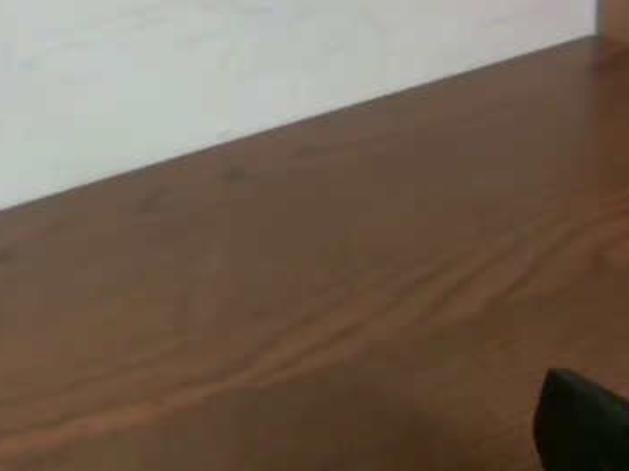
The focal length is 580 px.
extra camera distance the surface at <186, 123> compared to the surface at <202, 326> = 8.4 inches.
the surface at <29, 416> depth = 12.6 inches.
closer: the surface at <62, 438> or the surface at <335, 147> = The surface at <62, 438>.
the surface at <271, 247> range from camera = 16.7 inches.
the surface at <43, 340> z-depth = 14.7 inches.
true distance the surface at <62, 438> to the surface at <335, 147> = 13.6 inches.
